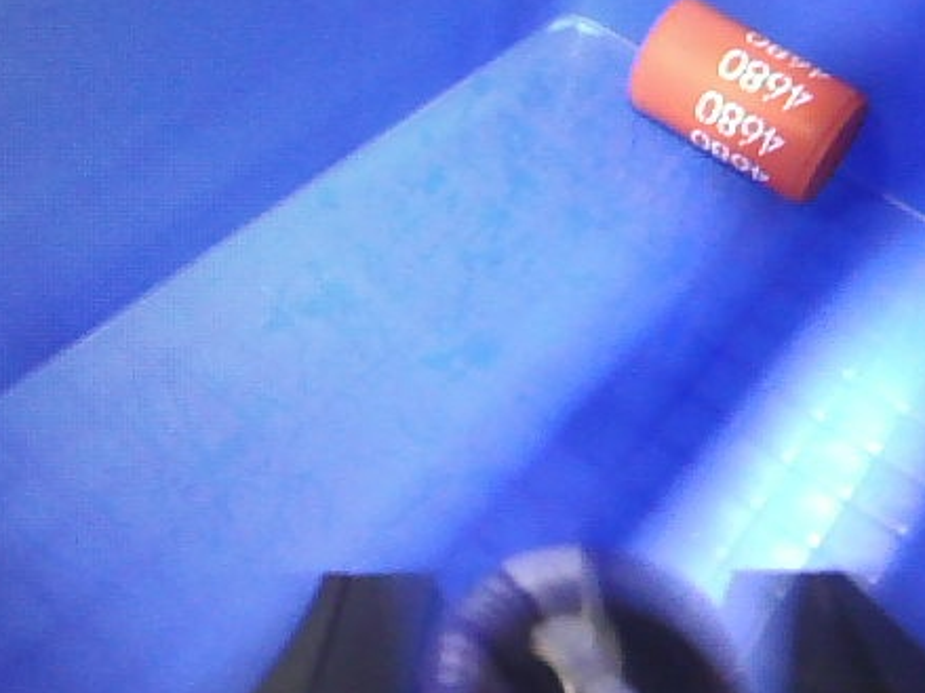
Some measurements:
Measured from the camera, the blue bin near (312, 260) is 34 cm away.
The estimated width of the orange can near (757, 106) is 5 cm.
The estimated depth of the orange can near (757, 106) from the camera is 39 cm.
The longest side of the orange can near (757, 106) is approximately 9 cm.
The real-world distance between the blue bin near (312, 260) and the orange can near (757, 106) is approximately 17 cm.
